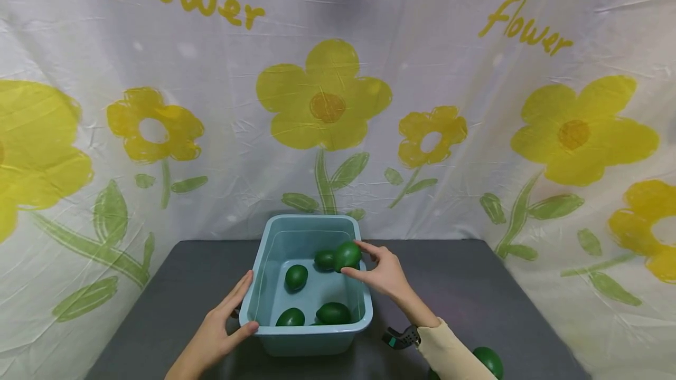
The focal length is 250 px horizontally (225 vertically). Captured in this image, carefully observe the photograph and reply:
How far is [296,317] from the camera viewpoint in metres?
0.553

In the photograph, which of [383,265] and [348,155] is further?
[348,155]

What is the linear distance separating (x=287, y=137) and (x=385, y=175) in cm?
27.8

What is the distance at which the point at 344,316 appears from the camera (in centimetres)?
58.5

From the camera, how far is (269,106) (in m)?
0.513

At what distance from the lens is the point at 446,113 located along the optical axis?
57.6 cm

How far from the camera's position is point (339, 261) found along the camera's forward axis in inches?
20.19

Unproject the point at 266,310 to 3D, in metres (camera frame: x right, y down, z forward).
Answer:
(-0.182, 0.313, 0.600)

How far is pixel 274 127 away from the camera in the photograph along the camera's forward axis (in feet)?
1.811

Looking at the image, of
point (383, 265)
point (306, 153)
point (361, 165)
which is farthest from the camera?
point (361, 165)

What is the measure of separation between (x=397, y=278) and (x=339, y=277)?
266 millimetres

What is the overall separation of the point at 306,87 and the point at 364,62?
12.3 cm

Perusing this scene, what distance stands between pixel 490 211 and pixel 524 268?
19.2cm

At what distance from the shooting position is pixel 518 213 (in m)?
0.715

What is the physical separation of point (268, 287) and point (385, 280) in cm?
34.3

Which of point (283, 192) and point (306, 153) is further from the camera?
point (283, 192)

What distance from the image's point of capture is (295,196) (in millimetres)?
701

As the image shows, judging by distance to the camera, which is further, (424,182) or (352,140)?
(424,182)

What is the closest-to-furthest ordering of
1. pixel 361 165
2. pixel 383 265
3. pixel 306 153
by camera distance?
pixel 383 265 < pixel 306 153 < pixel 361 165

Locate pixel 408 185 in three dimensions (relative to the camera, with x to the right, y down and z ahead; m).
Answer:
(0.181, -0.017, 0.708)

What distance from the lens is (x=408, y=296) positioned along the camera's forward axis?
0.449 metres

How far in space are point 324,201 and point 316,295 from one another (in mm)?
277

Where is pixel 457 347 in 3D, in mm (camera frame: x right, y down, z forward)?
(179, 275, 401)
